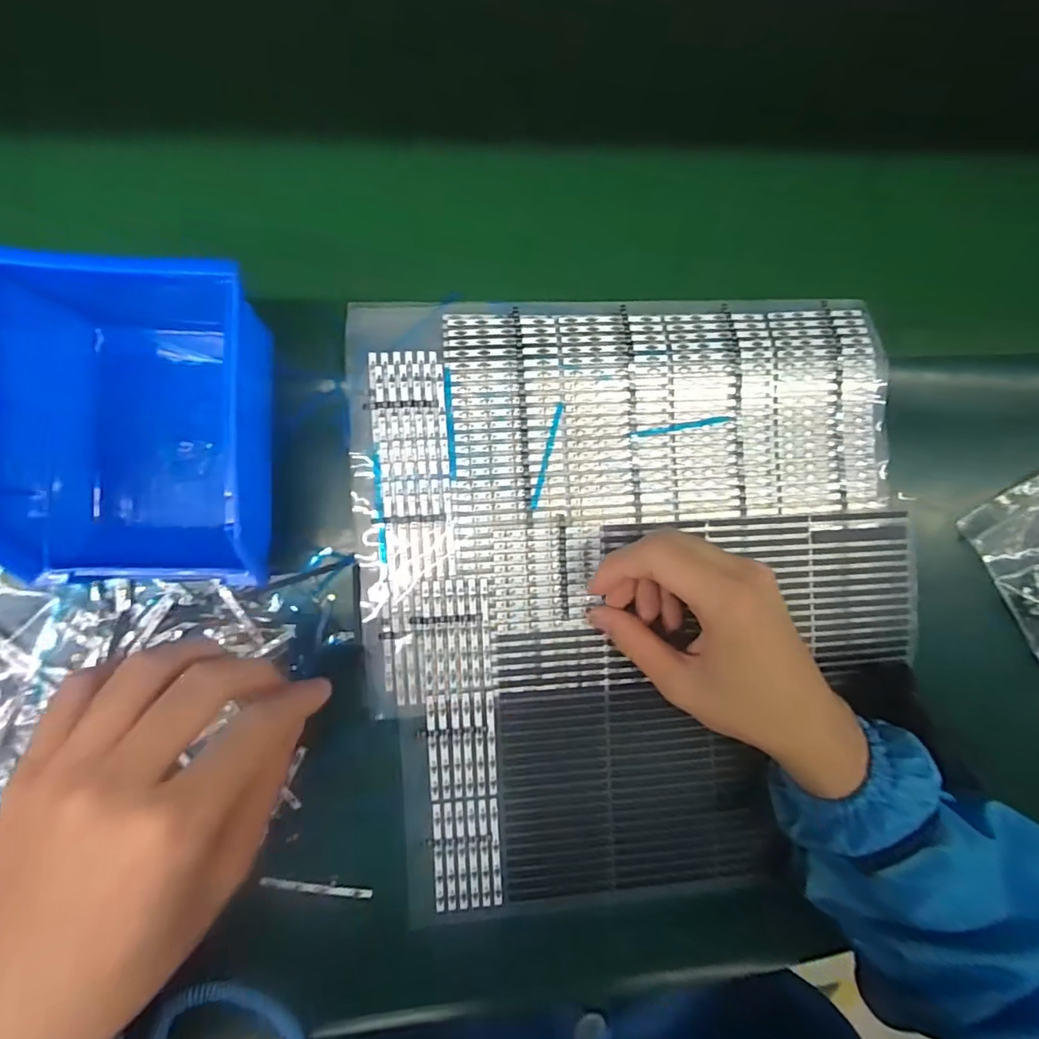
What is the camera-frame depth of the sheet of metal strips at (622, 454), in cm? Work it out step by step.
Edge pixels: (622, 303), (622, 894)
Physical span parallel to the image plane ≈ 34.5 cm
Span in pixels = 894 - 303 = 591 px
Focal length ≈ 560 px
Depth = focal length × physical span / span in pixels = 560 × 34.5 / 591 = 32.7 cm
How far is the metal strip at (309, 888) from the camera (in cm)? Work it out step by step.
Edge pixels: (259, 881), (373, 894)
Physical span parallel to the image plane ≈ 6.3 cm
Span in pixels = √((373 - 259)² + (894 - 881)²) = 115 px
Depth = focal length × physical span / span in pixels = 560 × 6.3 / 115 = 30.7 cm
